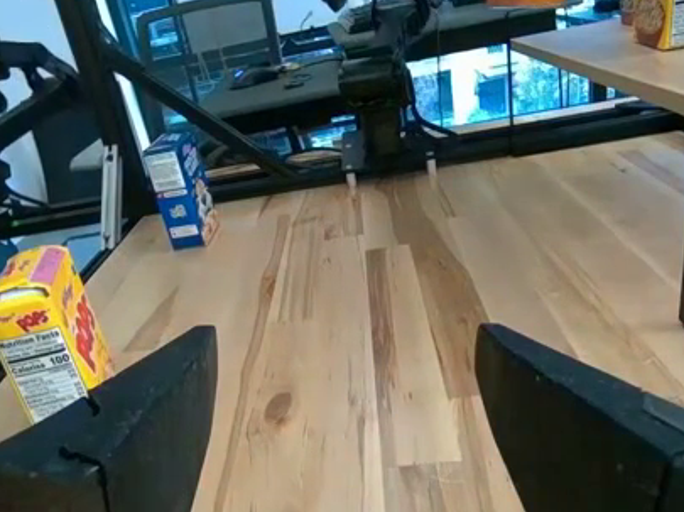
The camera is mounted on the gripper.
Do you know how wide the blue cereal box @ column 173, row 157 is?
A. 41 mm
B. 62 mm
B. 62 mm
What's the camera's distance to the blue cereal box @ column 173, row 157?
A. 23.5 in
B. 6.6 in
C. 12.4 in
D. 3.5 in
A. 23.5 in
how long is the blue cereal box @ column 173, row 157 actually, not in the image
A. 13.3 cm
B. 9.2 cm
A. 13.3 cm
